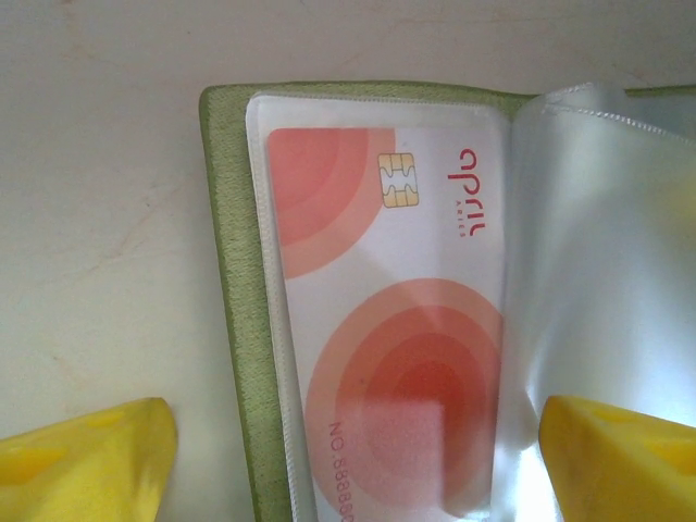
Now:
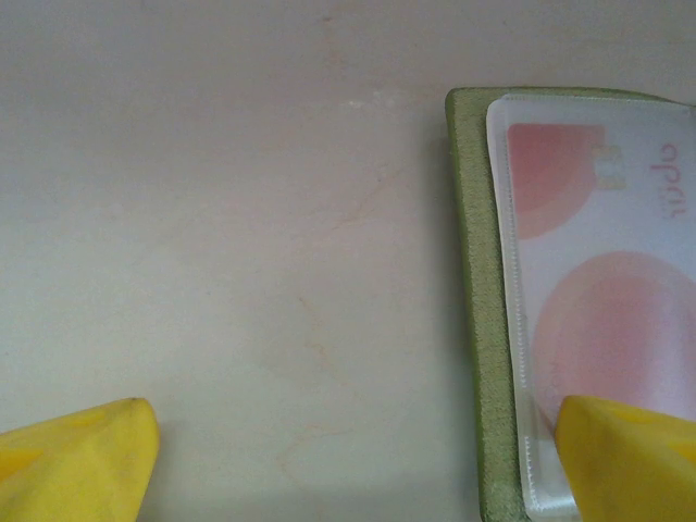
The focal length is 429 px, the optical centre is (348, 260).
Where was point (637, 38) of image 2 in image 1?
[459, 16]
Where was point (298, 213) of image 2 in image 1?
[44, 254]
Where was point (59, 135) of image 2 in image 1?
out of view
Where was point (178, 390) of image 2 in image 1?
out of view
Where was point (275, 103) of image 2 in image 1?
[1, 115]
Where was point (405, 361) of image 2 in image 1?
[191, 415]
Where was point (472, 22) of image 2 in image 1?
[259, 0]
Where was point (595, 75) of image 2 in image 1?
[410, 62]
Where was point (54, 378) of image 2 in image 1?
out of view
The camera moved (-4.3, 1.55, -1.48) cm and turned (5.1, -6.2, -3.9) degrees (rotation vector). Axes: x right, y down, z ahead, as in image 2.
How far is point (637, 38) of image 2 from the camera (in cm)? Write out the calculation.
Same point in image 1: (459, 16)
Lens distortion: small
With the camera's turn undone = (459, 16) rotated by (-5.1, 6.2, 3.9) degrees = (519, 66)
Disparity in x = 519 - 637 = -118 px
Pixels from centre = 519 - 348 = 171 px
Depth = (focal length · move right - pixels from centre · move ahead) / disparity = (429 · (-4.3) - 171 · (-1.48)) / (-118) = (-1844.7 - (-253.08)) / (-118) = -1591.62 / (-118) = 13.5 cm
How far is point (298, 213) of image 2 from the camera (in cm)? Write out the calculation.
Same point in image 1: (44, 254)
Lens distortion: small
With the camera's turn undone = (44, 254) rotated by (-5.1, 6.2, 3.9) degrees = (109, 274)
Disparity in x = 109 - 298 = -189 px
Pixels from centre = 109 - 348 = -239 px
Depth = (focal length · move right - pixels from centre · move ahead) / disparity = (429 · (-4.3) - (-239) · (-1.48)) / (-189) = (-1844.7 - 353.72) / (-189) = -2198.42 / (-189) = 11.6 cm
